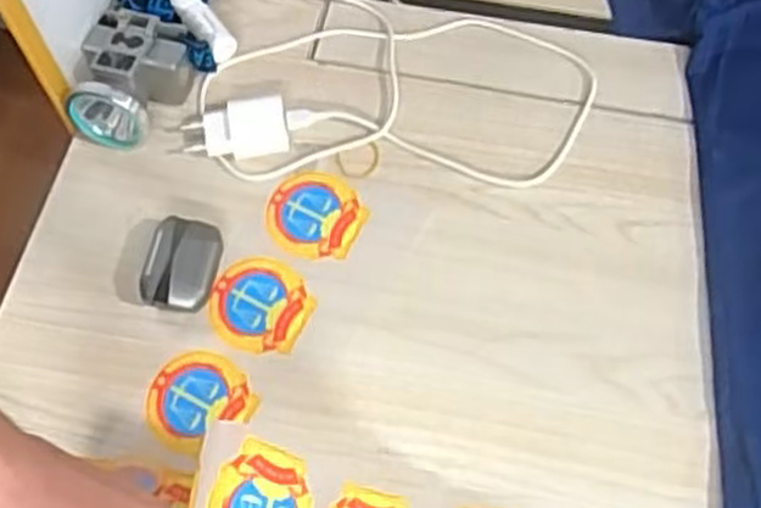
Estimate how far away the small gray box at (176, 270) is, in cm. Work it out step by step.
Endpoints: (192, 219), (168, 310)
Actual span: about 6.1 cm
Apparent span = sqrt((192 - 168)^2 + (310 - 219)^2) = 94 px
Focal length: about 930 px
Depth = focal length * actual span / apparent span = 930 * 6.1 / 94 = 60.4 cm
